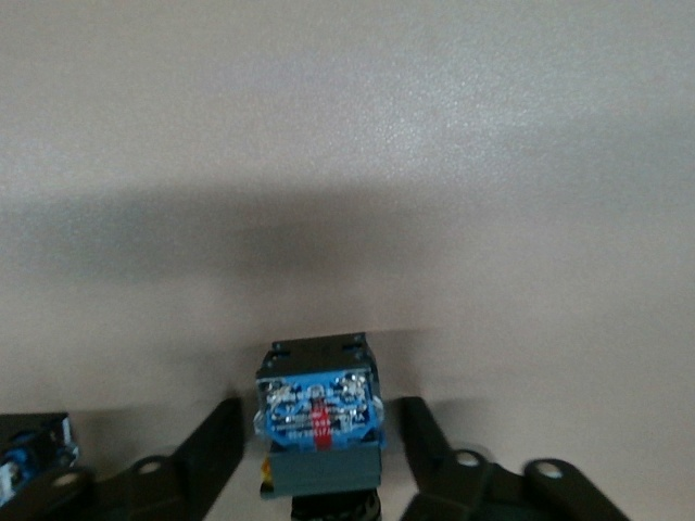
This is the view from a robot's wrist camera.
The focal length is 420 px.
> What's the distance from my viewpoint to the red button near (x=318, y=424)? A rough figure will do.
About 5 in
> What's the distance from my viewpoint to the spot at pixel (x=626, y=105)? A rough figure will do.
About 5 in
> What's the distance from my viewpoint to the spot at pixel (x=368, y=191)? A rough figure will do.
About 5 in
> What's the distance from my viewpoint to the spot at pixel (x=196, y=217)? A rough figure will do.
About 5 in
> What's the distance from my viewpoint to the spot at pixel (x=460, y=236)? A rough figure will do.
About 5 in
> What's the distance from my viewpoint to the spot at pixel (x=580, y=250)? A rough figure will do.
About 5 in
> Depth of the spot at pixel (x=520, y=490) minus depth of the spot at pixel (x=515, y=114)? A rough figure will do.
About -1 in
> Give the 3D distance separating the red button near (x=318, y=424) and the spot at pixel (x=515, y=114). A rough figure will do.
About 4 in
